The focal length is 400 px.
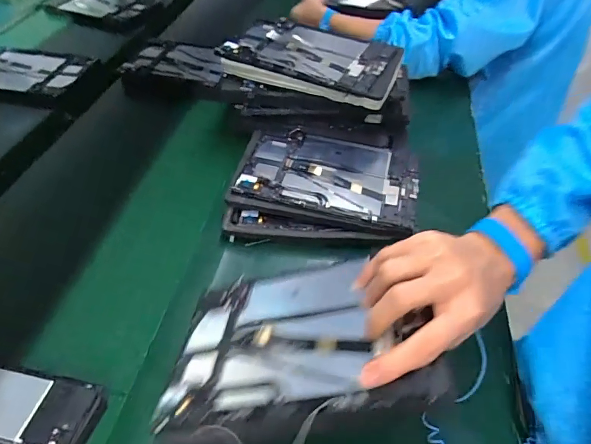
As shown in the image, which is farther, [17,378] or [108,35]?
[108,35]

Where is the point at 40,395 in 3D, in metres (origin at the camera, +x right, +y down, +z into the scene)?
(-0.238, 0.162, 0.388)

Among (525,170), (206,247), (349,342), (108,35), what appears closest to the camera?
(349,342)

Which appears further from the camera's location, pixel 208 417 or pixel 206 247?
pixel 206 247

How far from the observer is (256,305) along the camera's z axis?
1.329 feet

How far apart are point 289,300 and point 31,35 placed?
3.241 ft

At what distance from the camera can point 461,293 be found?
0.288 m

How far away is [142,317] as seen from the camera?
0.470m

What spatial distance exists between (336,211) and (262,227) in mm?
99

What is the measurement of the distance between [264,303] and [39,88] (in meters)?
0.650

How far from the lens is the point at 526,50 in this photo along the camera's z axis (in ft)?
2.532

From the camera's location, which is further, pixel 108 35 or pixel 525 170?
pixel 108 35

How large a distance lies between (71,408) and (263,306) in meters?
0.195

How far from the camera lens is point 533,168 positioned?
1.174 ft

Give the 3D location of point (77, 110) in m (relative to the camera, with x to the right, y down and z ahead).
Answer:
(-0.379, -0.194, 0.714)

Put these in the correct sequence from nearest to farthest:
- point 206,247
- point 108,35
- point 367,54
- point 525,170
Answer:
point 525,170
point 206,247
point 367,54
point 108,35

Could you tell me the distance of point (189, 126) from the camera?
65.8 centimetres

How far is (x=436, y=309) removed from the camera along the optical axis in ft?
0.947

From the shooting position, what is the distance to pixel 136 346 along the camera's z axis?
45.0 cm

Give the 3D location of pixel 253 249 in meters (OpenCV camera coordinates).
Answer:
(-0.055, 0.036, 0.530)

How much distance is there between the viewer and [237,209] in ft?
1.767

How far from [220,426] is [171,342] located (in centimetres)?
13.1

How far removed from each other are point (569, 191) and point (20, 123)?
0.848 m
